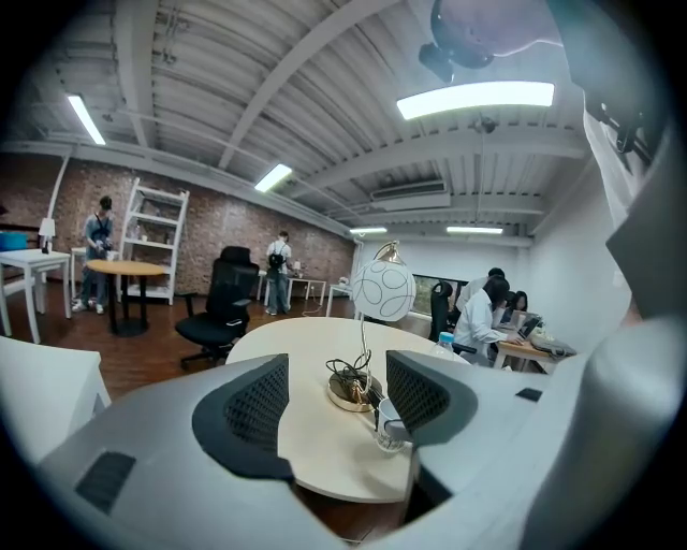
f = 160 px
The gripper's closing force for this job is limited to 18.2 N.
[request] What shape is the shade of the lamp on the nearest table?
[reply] The lampshade is round like a globe.
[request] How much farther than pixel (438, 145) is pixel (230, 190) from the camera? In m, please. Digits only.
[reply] 1.53
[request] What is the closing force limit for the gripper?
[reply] 18.2 N
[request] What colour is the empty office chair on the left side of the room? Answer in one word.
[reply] Black
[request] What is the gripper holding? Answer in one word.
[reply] Nothing
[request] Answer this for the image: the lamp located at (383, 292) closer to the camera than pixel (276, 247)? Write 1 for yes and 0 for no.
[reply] 1
